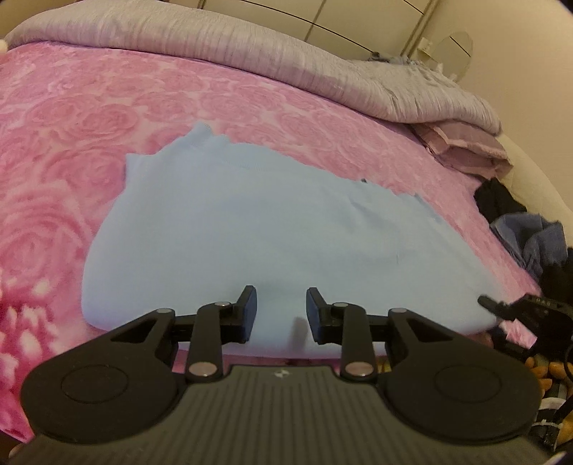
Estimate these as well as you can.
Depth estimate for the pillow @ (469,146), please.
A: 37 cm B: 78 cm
B
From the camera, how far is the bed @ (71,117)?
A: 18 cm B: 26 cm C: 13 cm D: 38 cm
B
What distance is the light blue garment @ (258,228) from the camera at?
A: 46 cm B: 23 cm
B
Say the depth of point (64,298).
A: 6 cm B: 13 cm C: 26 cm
B
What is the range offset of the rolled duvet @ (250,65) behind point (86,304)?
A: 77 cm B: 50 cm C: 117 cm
B
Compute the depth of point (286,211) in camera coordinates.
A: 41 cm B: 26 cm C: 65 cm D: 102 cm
B
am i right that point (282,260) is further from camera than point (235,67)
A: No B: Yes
A
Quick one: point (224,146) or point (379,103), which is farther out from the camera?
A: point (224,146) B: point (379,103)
B
